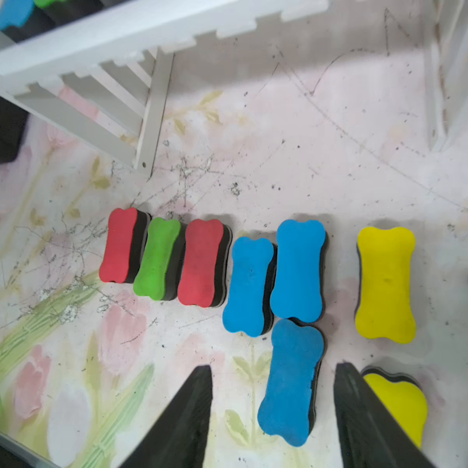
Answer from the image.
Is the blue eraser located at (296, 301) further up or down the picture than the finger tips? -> Up.
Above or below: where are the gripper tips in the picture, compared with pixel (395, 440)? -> Above.
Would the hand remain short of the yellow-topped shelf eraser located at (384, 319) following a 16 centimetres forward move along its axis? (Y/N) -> N.
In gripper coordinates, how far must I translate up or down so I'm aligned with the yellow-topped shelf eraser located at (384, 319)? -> Down: 3.7 centimetres.
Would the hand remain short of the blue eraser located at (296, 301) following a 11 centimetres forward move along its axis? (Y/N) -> N.
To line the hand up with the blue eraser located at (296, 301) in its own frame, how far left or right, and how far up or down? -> Right: 1.8 centimetres, then down: 4.3 centimetres.
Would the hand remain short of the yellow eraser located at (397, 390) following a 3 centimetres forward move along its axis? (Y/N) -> Y.
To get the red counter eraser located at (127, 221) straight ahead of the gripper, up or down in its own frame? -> Down.
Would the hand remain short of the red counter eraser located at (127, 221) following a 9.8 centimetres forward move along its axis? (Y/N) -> Y.
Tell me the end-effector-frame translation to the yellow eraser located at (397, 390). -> Right: 7.7 centimetres, then down: 6.7 centimetres, then forward: 4.0 centimetres.
